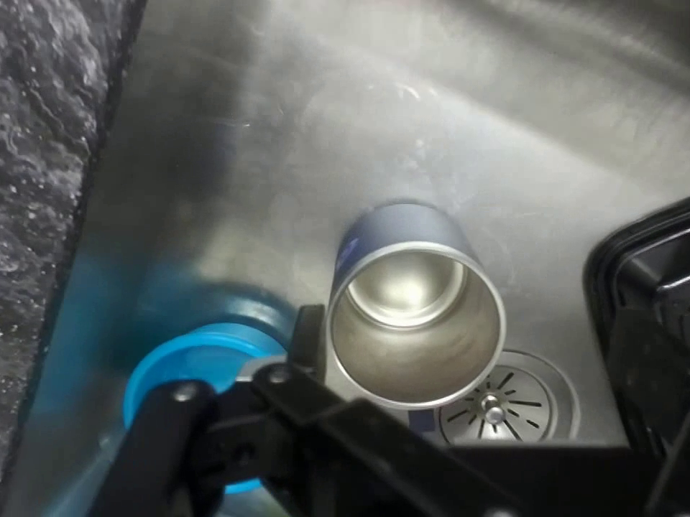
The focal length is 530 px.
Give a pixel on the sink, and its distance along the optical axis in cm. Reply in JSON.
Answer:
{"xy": [374, 136], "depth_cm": 32.0}

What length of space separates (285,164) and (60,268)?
0.150 metres

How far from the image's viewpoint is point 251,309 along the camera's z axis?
0.360 m

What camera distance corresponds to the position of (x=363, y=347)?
0.318 meters

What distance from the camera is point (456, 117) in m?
0.314

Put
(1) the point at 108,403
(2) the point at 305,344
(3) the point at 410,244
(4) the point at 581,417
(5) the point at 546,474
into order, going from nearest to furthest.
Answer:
(5) the point at 546,474 → (2) the point at 305,344 → (3) the point at 410,244 → (1) the point at 108,403 → (4) the point at 581,417

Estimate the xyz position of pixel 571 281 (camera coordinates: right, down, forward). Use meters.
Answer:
(0.149, 0.015, 0.339)

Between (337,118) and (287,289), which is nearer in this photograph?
(337,118)

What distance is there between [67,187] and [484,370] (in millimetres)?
199

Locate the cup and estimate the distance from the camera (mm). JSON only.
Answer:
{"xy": [418, 322], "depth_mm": 354}

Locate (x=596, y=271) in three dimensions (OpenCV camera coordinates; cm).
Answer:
(16.1, 0.8, 33.0)

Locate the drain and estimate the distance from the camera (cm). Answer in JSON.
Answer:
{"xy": [511, 405], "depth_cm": 37.8}

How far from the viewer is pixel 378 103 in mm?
314

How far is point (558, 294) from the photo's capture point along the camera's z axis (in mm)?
343

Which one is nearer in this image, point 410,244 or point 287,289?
point 410,244

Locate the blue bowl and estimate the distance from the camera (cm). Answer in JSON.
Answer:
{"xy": [199, 359], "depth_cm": 35.4}

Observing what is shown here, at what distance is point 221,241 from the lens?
34.7 centimetres

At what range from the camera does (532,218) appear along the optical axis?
1.079 feet

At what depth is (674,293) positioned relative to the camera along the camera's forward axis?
285 millimetres

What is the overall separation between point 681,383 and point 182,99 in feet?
0.963

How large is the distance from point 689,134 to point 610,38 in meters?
0.076
